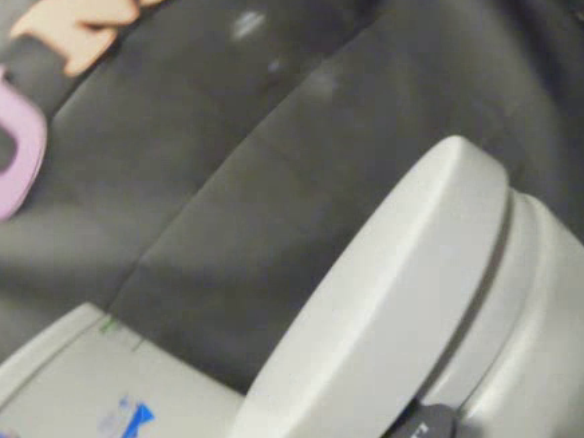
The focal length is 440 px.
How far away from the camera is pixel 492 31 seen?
75.2 centimetres

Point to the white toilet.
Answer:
(525, 358)

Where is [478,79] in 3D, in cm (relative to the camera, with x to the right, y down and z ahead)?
(32.9, -32.0, 75.0)

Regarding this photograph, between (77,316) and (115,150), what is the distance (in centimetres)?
37.8

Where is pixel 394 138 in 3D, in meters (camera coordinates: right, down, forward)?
(0.172, -0.166, 0.754)

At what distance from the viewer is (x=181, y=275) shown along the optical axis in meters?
0.754

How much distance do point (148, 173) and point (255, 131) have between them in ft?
0.673

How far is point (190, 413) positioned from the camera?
45.1 centimetres

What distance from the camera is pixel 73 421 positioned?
1.221 ft

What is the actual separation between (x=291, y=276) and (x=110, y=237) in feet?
1.135

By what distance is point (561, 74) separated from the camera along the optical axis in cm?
73.8

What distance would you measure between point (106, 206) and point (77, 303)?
0.682 ft

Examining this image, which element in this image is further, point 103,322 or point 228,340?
point 228,340

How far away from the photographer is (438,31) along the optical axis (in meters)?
0.760

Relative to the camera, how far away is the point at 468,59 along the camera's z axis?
753 mm

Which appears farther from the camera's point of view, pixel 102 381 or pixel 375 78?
pixel 375 78

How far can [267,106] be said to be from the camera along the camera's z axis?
761 millimetres

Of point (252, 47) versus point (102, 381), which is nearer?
point (102, 381)
